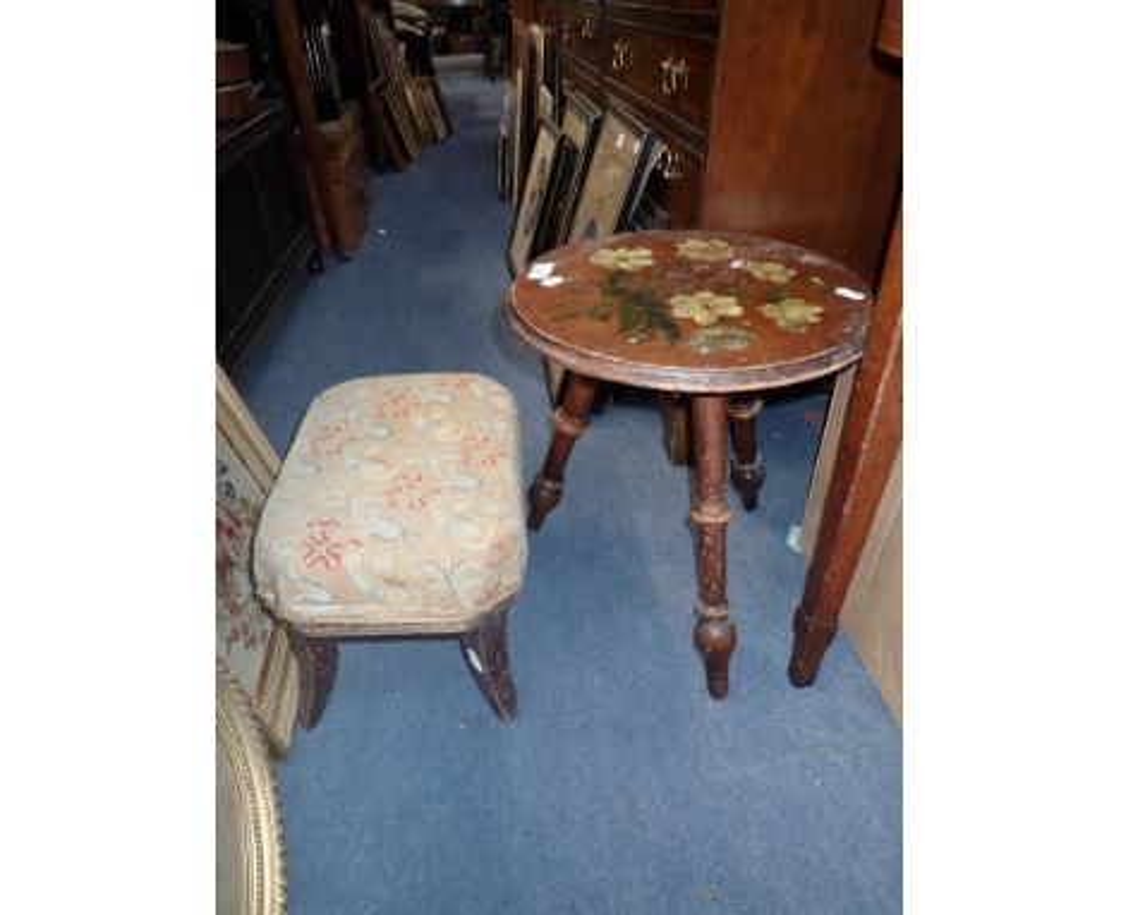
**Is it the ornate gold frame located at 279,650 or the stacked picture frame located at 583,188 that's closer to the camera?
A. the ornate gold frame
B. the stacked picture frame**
A

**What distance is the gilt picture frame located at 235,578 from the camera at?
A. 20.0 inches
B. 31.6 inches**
B

